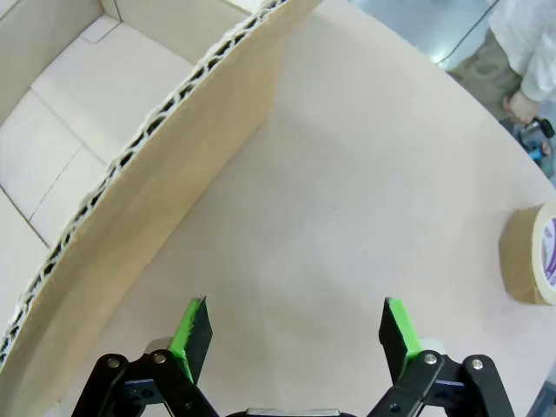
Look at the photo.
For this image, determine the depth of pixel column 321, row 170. ~27 cm
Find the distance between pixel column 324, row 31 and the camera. ~30 cm
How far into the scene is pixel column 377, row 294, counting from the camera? ~26 cm
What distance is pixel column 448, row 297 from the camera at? ~27 cm
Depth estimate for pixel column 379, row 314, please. ~26 cm
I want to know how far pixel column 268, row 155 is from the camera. ~27 cm
